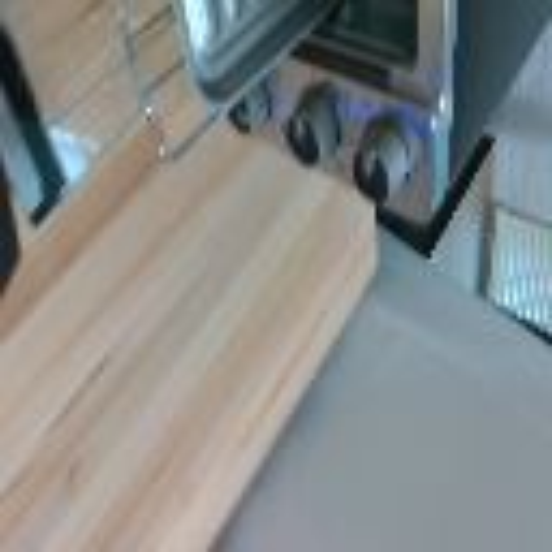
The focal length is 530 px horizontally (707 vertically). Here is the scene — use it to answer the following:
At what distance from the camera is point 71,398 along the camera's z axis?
42.6 centimetres

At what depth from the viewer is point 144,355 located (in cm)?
47.8

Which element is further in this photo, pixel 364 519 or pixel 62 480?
pixel 364 519

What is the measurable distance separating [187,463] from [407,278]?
461mm

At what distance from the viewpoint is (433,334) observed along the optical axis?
810 mm

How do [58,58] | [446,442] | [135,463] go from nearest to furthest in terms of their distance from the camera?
[58,58], [135,463], [446,442]

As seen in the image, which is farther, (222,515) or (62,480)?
(222,515)

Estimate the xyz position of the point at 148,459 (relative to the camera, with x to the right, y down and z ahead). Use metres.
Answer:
(-0.122, 0.132, 0.512)

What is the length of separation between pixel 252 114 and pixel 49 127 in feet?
0.49

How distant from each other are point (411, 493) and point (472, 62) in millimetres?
445

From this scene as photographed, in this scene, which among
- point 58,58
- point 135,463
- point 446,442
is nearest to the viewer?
point 58,58

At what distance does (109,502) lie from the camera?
48.5 cm

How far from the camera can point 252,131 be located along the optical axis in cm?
43.9

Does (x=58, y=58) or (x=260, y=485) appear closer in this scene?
(x=58, y=58)

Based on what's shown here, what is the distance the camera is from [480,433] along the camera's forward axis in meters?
0.72

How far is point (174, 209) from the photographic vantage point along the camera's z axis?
0.47m

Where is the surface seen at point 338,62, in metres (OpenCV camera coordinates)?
(0.044, -0.112, 0.378)

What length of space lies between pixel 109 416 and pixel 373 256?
45.3cm

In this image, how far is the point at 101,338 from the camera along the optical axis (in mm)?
438

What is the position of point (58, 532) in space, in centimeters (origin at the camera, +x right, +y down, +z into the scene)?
(-18.1, 16.0, 44.6)

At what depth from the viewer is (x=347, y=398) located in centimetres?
74.8

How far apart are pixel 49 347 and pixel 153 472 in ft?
0.55

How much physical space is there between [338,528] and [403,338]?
0.818 ft
